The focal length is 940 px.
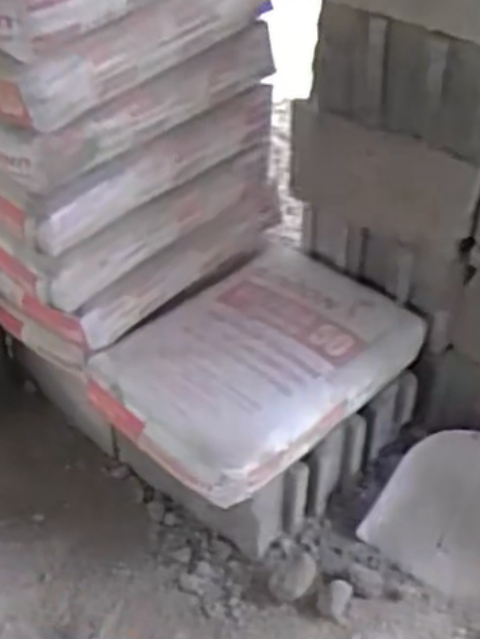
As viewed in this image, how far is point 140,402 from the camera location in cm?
160.7

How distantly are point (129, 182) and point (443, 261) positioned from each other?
611mm

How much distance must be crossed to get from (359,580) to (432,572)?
5.26 inches

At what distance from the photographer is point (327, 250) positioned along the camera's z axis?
194.3cm

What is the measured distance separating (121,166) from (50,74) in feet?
0.759

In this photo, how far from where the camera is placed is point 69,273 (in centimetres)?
159.3

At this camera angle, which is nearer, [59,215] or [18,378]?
[59,215]

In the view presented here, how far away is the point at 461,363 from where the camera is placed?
184.3 centimetres

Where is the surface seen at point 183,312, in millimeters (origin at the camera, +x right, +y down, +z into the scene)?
(-107, -12, 1769)

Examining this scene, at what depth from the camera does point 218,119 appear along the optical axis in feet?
5.528

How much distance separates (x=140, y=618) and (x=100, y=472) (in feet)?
1.155

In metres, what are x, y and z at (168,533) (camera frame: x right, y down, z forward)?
(-0.134, 0.402, 1.737)

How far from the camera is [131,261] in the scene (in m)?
1.666

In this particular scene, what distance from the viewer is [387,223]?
1816mm

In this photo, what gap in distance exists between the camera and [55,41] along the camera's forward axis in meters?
1.344

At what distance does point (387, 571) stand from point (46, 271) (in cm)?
80.7

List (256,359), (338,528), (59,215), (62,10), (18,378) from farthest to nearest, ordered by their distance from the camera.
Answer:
(18,378)
(338,528)
(256,359)
(59,215)
(62,10)

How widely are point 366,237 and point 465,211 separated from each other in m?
0.222

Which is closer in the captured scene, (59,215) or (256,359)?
(59,215)

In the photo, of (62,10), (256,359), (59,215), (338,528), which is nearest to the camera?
(62,10)

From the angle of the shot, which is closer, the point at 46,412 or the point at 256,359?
the point at 256,359

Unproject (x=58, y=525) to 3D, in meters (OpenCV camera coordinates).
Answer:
(-0.347, 0.394, 1.767)

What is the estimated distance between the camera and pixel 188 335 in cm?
171.1
